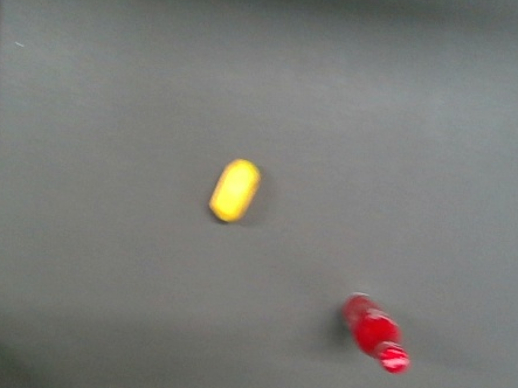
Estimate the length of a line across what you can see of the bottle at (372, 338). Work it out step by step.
Physical span: about 5.3 cm
Endpoints: (361, 350), (392, 319)
Span in the image = sqrt((392 - 361)^2 + (350 - 319)^2) = 44 px
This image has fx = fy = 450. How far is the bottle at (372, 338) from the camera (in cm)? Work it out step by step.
Depth = focal length * physical span / span in the image = 450 * 5.3 / 44 = 54.2 cm
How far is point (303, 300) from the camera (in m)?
0.646
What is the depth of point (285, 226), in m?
0.629
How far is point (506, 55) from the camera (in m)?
0.591
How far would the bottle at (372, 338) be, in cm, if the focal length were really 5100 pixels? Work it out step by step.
Depth = focal length * physical span / span in the image = 5100 * 5.3 / 44 = 614.3 cm
